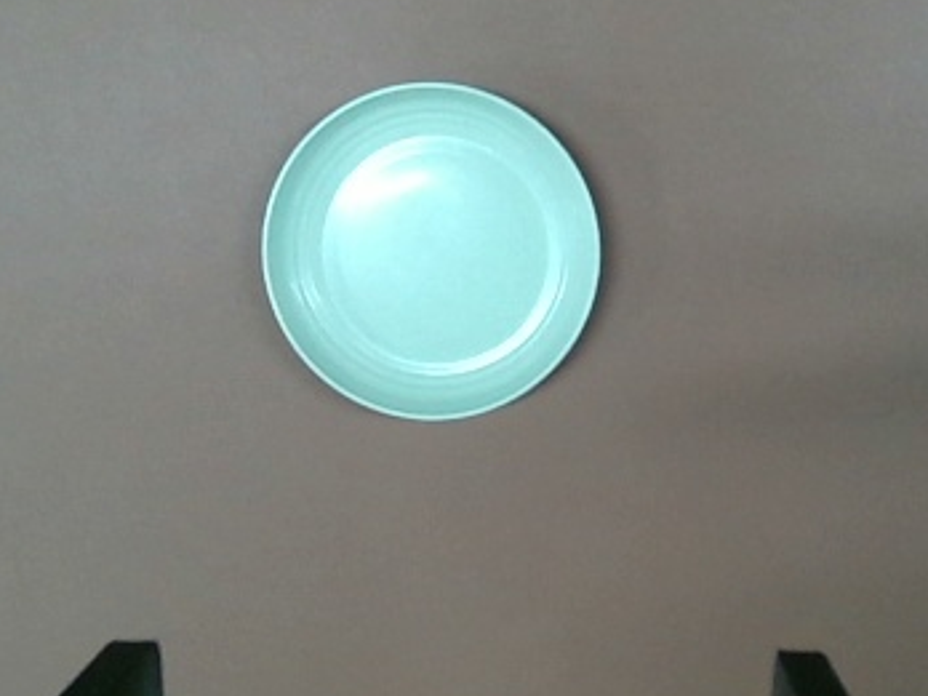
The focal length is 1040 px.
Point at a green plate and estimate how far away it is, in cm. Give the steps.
Pixel: (430, 254)
Opposite edges: (262, 252), (601, 252)
Span in pixels = 601 - 262 = 339 px
True span ~ 20.1 cm
Depth = focal length * true span / span in pixels = 1040 * 20.1 / 339 = 61.7 cm
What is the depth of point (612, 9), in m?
0.614
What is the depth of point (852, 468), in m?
0.650
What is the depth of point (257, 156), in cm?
62.7
